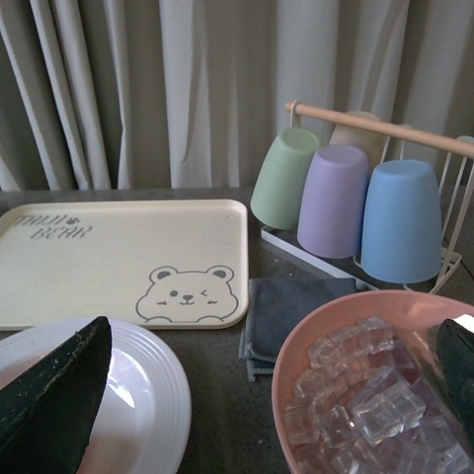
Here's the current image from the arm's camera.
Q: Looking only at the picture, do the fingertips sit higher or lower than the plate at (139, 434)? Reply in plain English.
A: The fingertips are higher in the picture.
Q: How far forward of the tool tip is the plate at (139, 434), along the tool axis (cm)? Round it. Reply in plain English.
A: Approximately 11 cm.
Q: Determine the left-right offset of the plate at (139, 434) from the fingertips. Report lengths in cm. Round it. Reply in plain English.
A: I'd say 9 cm to the left.
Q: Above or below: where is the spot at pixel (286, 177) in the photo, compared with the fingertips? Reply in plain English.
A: The spot at pixel (286, 177) appears above the fingertips in the photo.
